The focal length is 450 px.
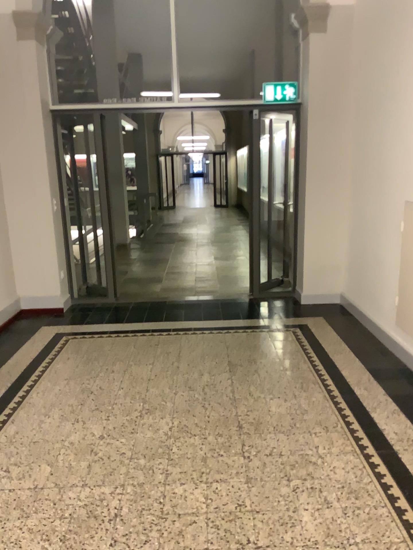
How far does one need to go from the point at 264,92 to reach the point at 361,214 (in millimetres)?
1729

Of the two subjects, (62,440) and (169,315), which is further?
(169,315)

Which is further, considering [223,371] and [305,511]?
[223,371]

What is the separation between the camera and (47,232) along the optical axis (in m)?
4.85

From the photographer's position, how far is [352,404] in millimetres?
2904

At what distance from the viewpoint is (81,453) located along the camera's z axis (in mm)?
2459

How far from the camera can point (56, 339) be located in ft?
13.6

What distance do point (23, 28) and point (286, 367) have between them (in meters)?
4.04

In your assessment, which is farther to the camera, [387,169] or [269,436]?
[387,169]

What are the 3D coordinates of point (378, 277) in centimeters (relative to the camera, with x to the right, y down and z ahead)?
(148, 7, 388)

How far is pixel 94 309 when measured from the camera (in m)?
4.83

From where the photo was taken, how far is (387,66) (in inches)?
143

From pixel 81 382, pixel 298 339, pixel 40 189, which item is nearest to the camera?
pixel 81 382

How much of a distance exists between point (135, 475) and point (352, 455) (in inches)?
44.5

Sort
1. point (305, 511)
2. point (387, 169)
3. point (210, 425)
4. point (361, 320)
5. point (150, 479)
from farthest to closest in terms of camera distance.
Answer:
point (361, 320) > point (387, 169) > point (210, 425) > point (150, 479) > point (305, 511)

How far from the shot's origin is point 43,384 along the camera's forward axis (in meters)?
3.29

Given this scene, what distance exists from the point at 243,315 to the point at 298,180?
157cm

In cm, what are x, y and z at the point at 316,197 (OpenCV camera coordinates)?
(117, -76, 481)

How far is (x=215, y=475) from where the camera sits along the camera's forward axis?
226cm

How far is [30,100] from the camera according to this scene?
4598mm

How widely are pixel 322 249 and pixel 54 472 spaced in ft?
11.7

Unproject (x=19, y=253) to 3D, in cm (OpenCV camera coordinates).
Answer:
(-200, -17, 488)

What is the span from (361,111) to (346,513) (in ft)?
11.8
